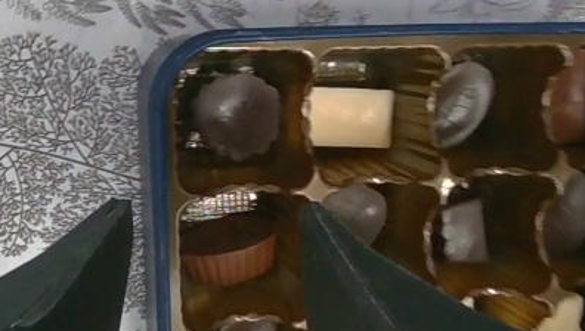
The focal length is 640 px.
Given the spot at pixel (x=167, y=253) and the spot at pixel (x=480, y=195), the farther one from the lens is the spot at pixel (x=480, y=195).
Looking through the camera, the spot at pixel (x=480, y=238) is about 0.240 m away.
The z-distance from the camera to the spot at pixel (x=319, y=268) is 0.122 m.
The distance between the lens and the spot at pixel (x=30, y=299) is 0.086 m.
Looking at the spot at pixel (x=27, y=277) and the spot at pixel (x=126, y=79), the camera sits closer to the spot at pixel (x=27, y=277).
From the spot at pixel (x=319, y=268) to the spot at pixel (x=27, y=277) it is 0.053 m.
